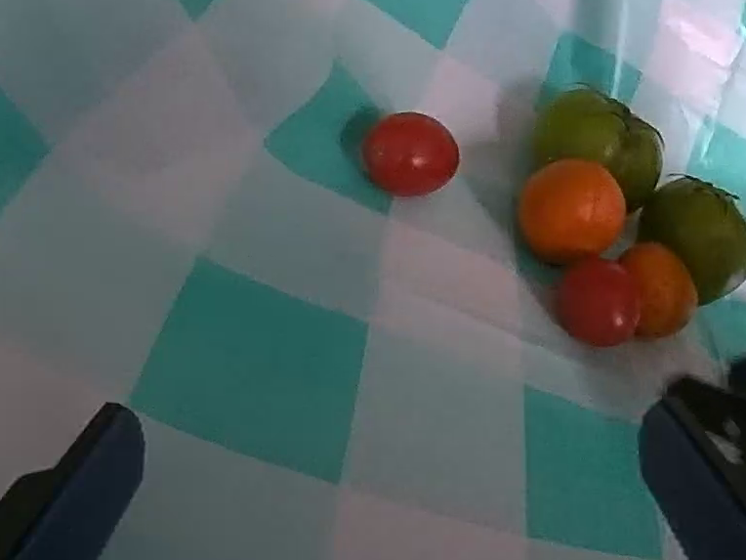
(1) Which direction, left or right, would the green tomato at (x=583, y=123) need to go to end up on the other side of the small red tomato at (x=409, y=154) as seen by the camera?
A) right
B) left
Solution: B)
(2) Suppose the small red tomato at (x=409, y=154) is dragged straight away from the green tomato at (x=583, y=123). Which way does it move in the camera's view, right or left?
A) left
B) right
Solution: A)
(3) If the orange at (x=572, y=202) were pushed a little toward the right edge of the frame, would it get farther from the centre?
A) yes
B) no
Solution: A)
